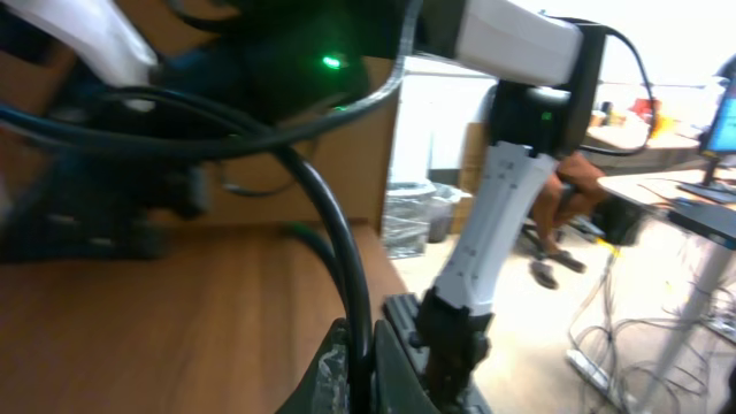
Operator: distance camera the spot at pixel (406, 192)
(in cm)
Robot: 221.9
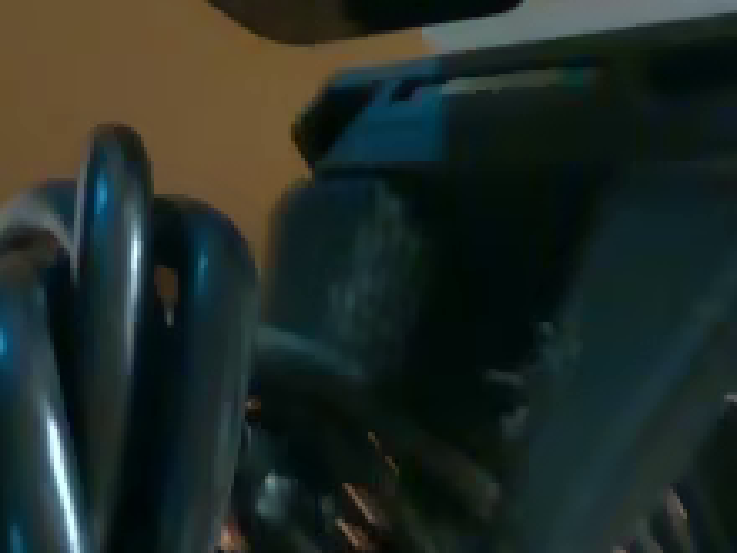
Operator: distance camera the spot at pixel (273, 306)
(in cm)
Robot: 16.1
